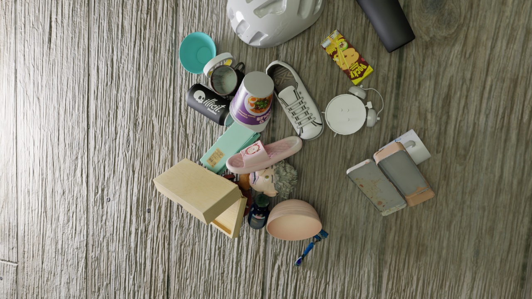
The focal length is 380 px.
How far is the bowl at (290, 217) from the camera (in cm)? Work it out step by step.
Opposite edges: (266, 225), (321, 224)
Real span ≈ 15.5 cm
Apparent span = √((321 − 266)² + (225 − 224)²) = 55 px
Distance from the camera = focal length × real span / apparent span = 380 × 15.5 / 55 = 107.1 cm
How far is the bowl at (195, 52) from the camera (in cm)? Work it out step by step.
Opposite edges: (197, 32), (197, 74)
Real span ≈ 12.6 cm
Apparent span = 74 − 32 = 42 px
Distance from the camera = focal length × real span / apparent span = 380 × 12.6 / 42 = 114.0 cm
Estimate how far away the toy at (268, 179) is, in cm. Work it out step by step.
Opposite edges: (240, 185), (294, 167)
Real span ≈ 15.9 cm
Apparent span = √((294 − 240)² + (185 − 167)²) = 57 px
Distance from the camera = focal length × real span / apparent span = 380 × 15.9 / 57 = 106.0 cm
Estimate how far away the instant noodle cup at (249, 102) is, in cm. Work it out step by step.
Opposite edges: (268, 75), (242, 125)
Real span ≈ 15.3 cm
Apparent span = √((268 − 242)² + (125 − 75)²) = 56 px
Distance from the camera = focal length × real span / apparent span = 380 × 15.3 / 56 = 103.8 cm
